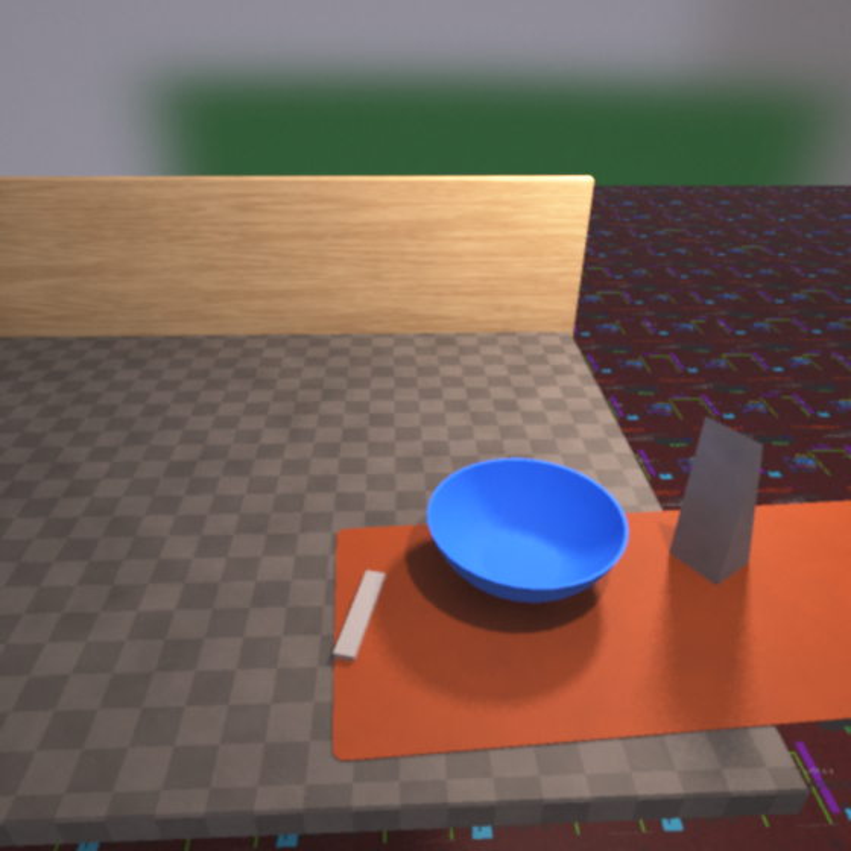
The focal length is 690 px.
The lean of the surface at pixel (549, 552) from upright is 89 degrees.
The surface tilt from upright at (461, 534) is 47 degrees.
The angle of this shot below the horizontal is 33 degrees.
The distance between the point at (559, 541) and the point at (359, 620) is 20 centimetres.
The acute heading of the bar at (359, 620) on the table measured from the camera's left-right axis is 78 degrees.
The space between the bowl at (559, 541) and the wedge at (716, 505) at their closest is 5 centimetres.
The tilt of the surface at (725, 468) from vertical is 0 degrees.
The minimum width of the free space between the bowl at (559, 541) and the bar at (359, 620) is 5 centimetres.
